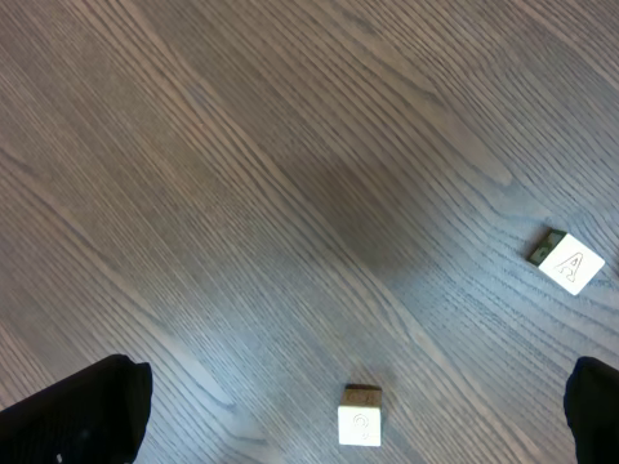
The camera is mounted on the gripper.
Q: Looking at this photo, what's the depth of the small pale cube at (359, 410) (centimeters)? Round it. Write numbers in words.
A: Thirty centimetres
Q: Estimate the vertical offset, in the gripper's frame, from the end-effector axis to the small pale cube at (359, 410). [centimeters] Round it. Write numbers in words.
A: Down eighteen centimetres
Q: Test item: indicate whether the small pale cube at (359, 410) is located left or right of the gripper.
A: Right
